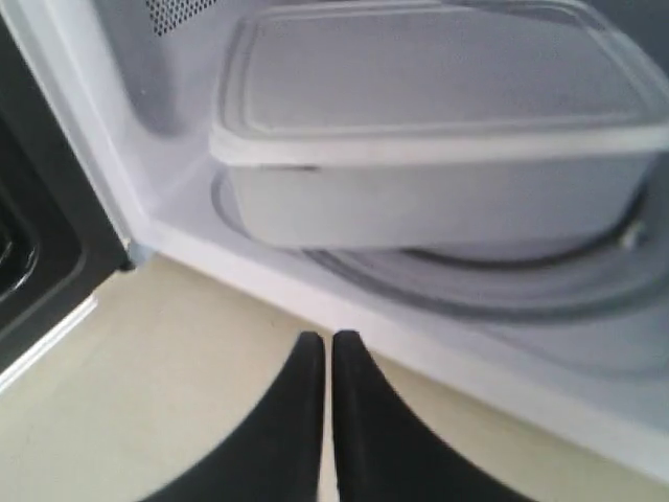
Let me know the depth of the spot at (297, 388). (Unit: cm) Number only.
8.9
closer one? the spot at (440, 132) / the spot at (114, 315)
spot at (440, 132)
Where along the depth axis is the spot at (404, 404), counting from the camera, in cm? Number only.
8.5
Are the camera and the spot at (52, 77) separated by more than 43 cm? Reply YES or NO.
NO
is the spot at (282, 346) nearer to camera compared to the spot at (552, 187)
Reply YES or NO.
NO
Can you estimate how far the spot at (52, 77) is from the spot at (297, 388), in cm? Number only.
19.0
